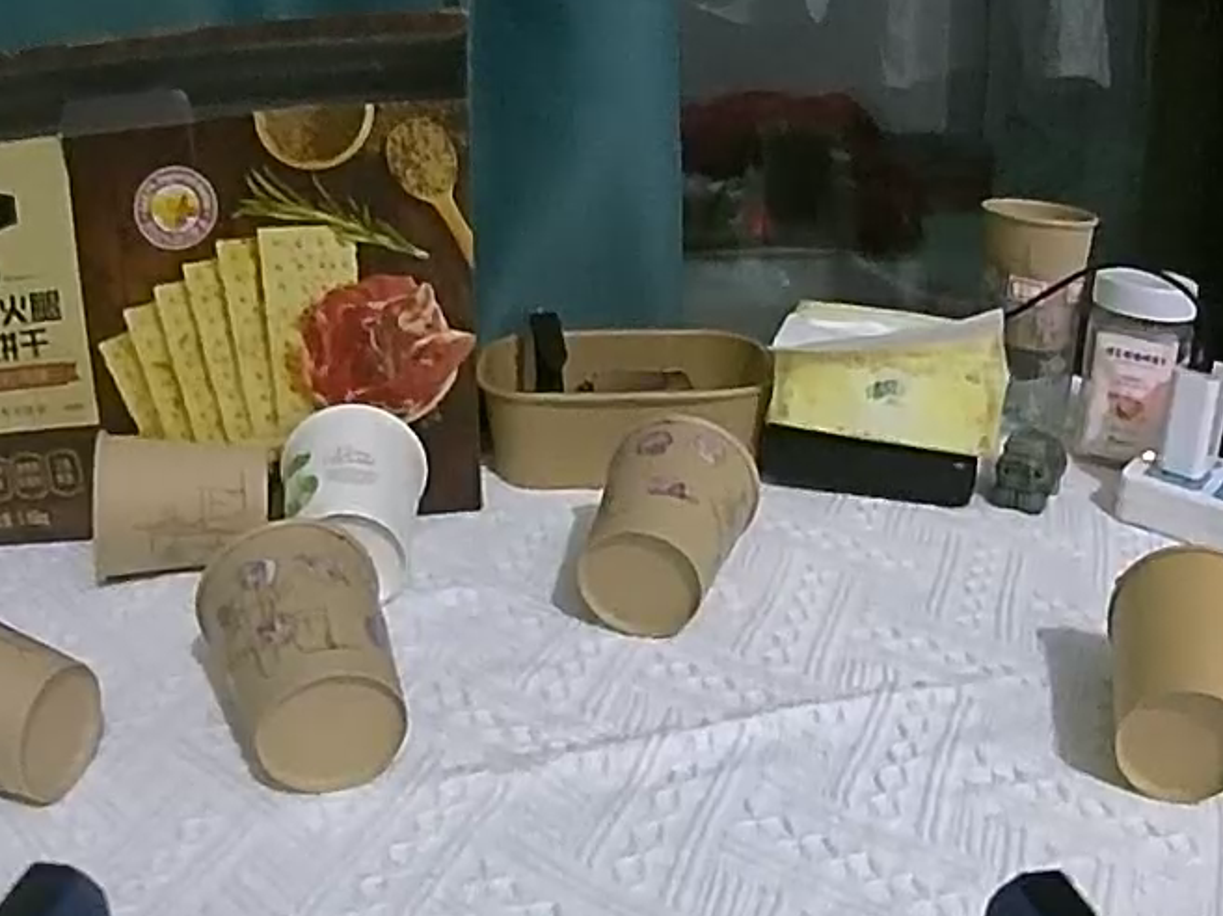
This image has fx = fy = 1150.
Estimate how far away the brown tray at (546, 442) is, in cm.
61.6
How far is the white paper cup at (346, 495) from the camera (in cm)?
52.5
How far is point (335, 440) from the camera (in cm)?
52.8
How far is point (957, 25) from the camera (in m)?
1.19
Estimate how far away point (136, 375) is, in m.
0.55
